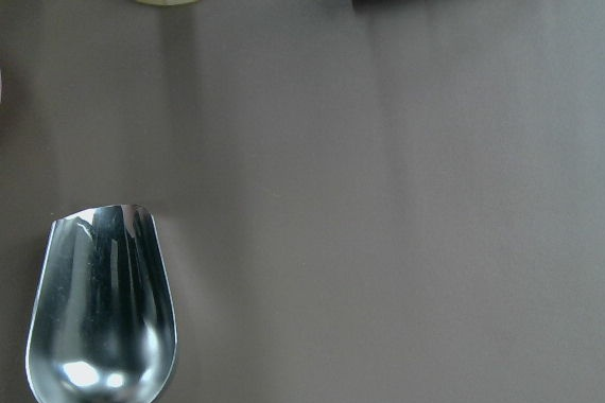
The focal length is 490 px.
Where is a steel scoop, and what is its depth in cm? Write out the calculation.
Location: (100, 318)
Opposite edges: (26, 356), (175, 356)
Apparent size = 175 - 26 = 149 px
True size ≈ 9.3 cm
Depth = focal length · true size / apparent size = 490 · 9.3 / 149 = 30.6 cm
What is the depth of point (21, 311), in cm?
35.2
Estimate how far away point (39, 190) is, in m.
0.353
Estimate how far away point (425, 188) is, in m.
0.351
